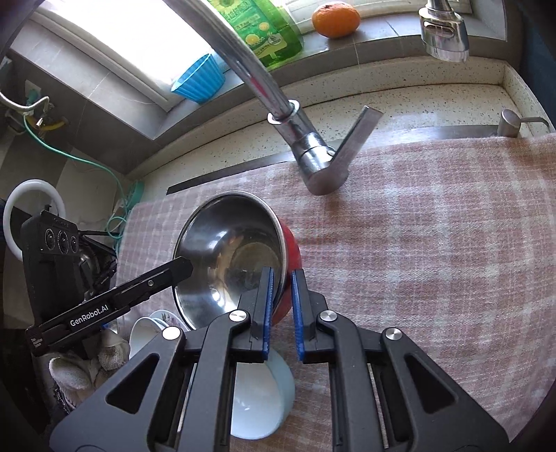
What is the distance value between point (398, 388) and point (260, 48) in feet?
1.259

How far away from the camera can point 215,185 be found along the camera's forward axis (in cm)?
33.6

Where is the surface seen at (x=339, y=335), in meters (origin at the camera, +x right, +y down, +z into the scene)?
(0.022, 0.040, 0.066)

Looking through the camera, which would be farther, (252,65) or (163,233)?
(163,233)

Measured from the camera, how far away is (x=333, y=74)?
0.835 ft

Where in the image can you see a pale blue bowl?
(257, 403)

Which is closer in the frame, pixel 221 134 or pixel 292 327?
pixel 292 327

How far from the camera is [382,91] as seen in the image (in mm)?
253

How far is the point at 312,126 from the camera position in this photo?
210 mm

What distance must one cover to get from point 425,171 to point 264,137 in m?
0.269

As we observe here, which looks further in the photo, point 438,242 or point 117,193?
point 117,193

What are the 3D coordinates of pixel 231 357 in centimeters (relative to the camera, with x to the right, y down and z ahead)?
(-1.6, 4.5, 6.1)

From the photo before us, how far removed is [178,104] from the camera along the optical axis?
469 millimetres

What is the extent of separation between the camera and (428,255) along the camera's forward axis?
0.490ft

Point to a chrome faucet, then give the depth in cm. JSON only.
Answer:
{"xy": [250, 70], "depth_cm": 14.2}

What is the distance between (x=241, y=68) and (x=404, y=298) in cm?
23.2

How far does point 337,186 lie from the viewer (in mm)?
206

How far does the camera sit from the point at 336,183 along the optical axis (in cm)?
20.2

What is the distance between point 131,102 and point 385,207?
2.064 ft
